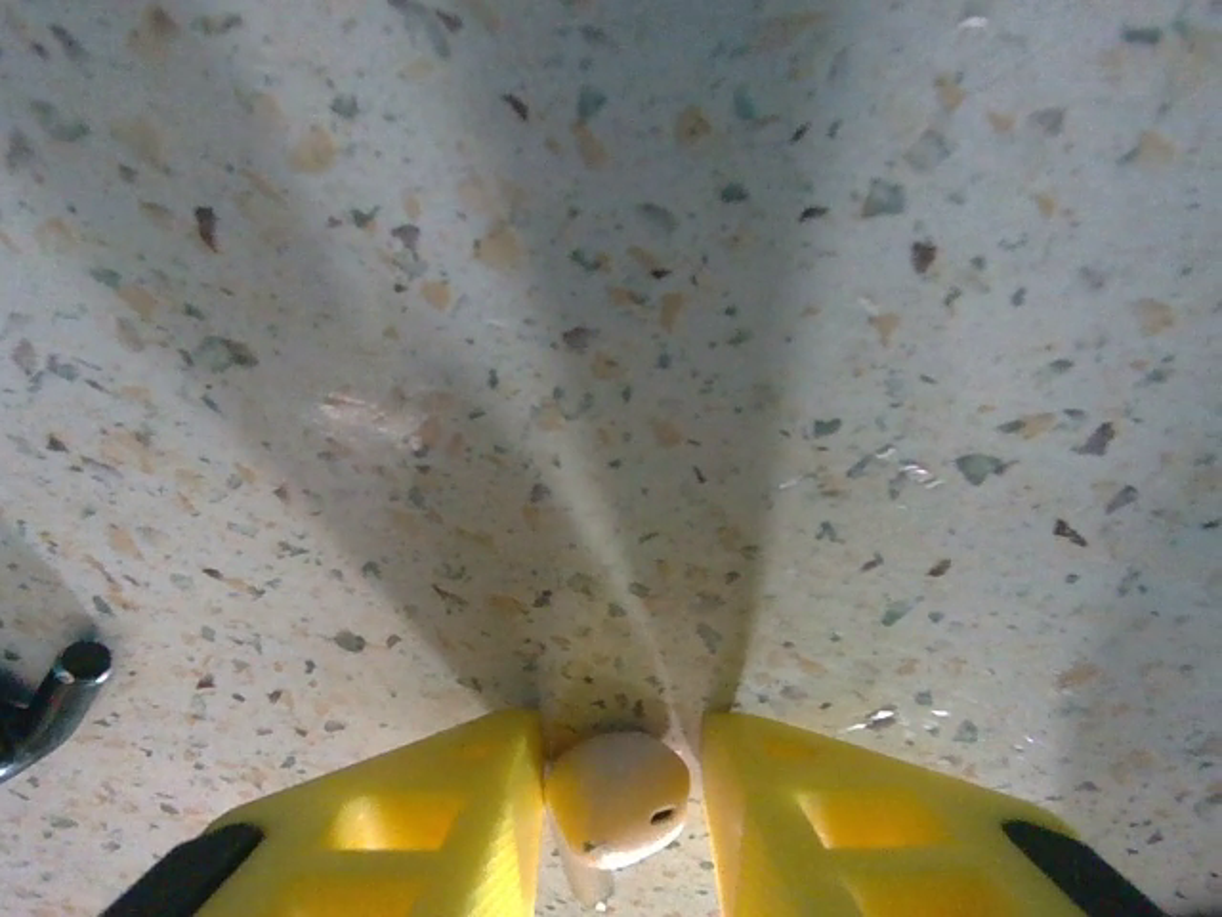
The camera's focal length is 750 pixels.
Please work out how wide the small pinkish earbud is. about 1.6 cm
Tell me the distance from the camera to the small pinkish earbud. about 8.2 cm
